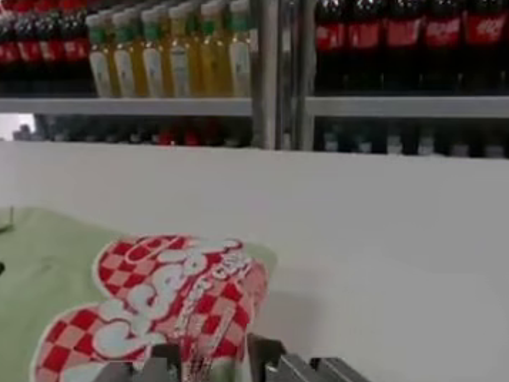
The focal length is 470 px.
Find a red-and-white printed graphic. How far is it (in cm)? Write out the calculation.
Position in the image: (183, 284)
Edge pixels: (49, 325), (258, 303)
Size in pixels = √((258 - 49)² + (325 - 303)²) = 210 px
Physical size ≈ 11.9 cm
Depth = focal length × physical size / size in pixels = 470 × 11.9 / 210 = 26.6 cm
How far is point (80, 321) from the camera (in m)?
0.264
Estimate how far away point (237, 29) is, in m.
1.028
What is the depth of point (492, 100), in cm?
89.8
